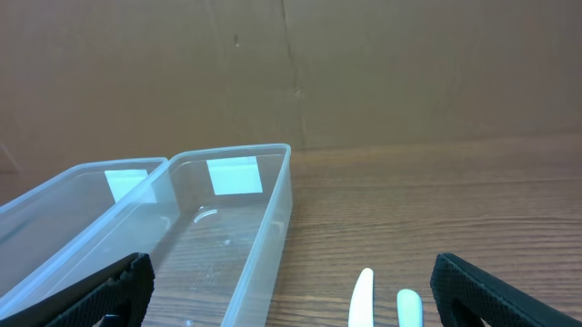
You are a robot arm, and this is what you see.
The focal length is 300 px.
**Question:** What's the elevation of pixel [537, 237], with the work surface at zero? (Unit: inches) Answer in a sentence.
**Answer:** It's 0.0 inches up.

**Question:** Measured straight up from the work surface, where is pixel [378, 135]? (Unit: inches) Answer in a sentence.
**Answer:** Its height is 0.8 inches.

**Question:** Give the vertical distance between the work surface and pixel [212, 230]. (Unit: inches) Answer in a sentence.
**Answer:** It's 0.0 inches up.

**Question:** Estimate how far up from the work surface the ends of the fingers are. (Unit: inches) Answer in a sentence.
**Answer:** The tips are 7.4 inches up.

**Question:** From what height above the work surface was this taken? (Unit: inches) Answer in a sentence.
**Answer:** It's 10.2 inches up.

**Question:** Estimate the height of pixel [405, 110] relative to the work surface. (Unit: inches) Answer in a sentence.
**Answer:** It's 2.6 inches up.

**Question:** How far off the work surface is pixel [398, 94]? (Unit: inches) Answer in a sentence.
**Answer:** It's 3.9 inches up.

